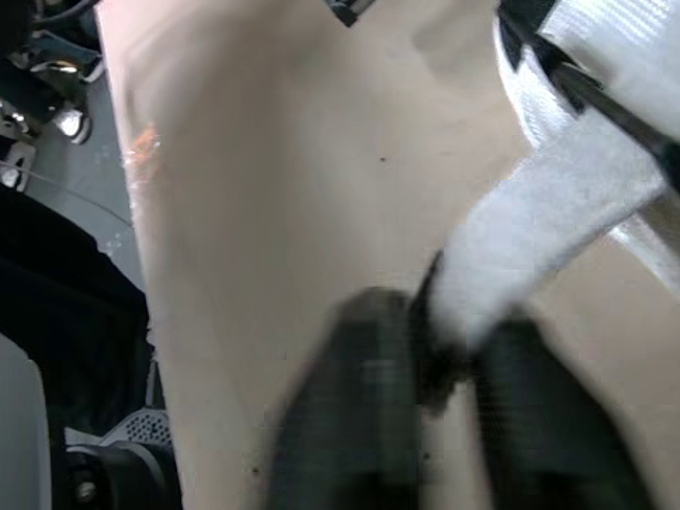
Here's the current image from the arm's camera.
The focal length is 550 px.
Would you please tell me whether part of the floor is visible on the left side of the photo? Yes, part of a grey floor is visible on the left.
I want the one farther from the camera, the strap near 531,240 or the spot at pixel 469,106. That would be the spot at pixel 469,106.
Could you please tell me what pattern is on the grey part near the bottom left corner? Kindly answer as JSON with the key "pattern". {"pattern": "small round holes"}
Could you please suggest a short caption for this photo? Gripper at work over a tabletop
Does the spot at pixel 158,0 appear closer to the camera than the spot at pixel 410,110 in this picture? no
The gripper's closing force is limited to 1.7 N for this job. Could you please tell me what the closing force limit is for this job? 1.7 N
